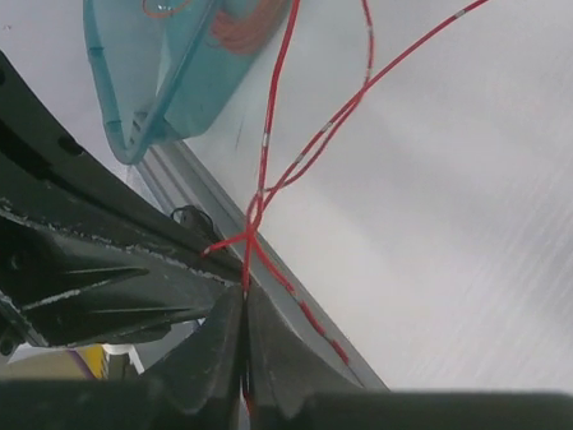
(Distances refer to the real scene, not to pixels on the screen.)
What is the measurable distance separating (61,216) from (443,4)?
22.0 centimetres

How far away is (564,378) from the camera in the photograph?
230mm

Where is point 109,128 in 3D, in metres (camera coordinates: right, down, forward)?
(-0.182, -0.090, 0.504)

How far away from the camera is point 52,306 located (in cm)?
16.7

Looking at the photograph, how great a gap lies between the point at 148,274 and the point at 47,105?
0.543 metres

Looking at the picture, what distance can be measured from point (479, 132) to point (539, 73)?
0.037 metres

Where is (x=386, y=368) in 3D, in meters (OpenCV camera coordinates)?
(0.063, 0.097, 0.318)

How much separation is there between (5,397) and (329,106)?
32.4 centimetres

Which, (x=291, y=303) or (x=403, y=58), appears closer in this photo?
(x=403, y=58)

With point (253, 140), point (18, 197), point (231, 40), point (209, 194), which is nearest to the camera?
point (18, 197)

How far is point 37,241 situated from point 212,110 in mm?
312

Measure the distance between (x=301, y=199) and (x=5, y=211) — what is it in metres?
0.254

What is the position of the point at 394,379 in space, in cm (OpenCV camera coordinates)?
(6.8, 10.3, 31.3)

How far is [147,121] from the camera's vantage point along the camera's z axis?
0.427m

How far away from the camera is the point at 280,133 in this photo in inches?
15.30

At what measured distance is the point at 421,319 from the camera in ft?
0.960

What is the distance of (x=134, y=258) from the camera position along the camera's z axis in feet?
0.508

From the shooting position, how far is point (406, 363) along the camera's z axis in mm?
304

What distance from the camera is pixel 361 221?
325 millimetres

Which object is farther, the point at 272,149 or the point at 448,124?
the point at 272,149

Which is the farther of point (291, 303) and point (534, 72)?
point (291, 303)

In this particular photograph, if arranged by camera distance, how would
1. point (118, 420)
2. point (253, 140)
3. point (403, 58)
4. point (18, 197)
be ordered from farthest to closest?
1. point (253, 140)
2. point (403, 58)
3. point (18, 197)
4. point (118, 420)

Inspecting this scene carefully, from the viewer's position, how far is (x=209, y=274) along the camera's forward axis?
15.9cm
